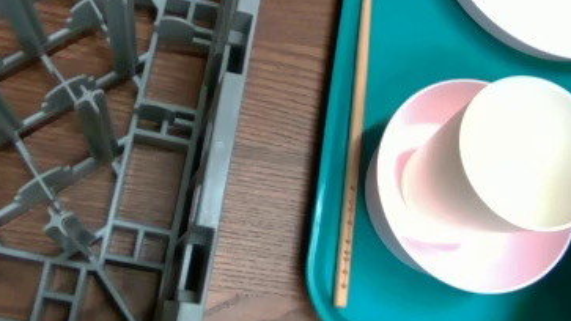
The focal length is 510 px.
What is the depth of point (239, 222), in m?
0.303
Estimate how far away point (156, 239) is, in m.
0.285
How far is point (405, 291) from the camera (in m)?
0.308
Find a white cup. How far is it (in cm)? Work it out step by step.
Location: (505, 175)
Opposite edges: (456, 115), (568, 227)
Apparent span = sqrt((568 - 456)^2 + (227 - 115)^2) = 158 px
Physical span ≈ 7.3 cm
Depth = focal length * physical span / apparent span = 510 * 7.3 / 158 = 23.6 cm
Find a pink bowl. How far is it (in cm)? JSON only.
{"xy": [488, 263], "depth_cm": 28.3}
